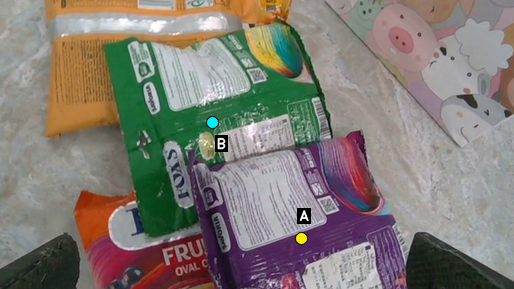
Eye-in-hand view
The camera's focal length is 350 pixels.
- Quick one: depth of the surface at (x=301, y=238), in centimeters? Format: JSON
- {"answer_cm": 20.6}
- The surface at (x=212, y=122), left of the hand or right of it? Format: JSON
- {"answer": "left"}
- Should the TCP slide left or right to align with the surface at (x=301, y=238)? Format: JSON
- {"answer": "right"}
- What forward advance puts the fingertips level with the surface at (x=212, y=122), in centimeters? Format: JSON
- {"answer_cm": 14.2}
